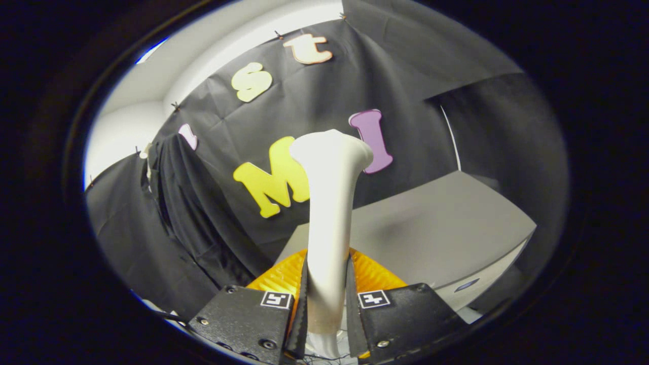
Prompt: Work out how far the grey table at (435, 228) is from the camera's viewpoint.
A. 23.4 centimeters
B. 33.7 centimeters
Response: A

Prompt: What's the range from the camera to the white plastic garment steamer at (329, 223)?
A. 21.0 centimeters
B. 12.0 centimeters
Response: B

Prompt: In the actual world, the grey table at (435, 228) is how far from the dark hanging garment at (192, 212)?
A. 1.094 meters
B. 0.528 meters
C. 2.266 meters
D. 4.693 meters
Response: B

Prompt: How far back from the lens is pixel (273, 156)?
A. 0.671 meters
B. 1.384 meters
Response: A

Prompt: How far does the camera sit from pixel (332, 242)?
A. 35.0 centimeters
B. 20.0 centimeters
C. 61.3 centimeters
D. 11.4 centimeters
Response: D

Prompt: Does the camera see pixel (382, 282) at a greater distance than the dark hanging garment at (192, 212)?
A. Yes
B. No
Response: B

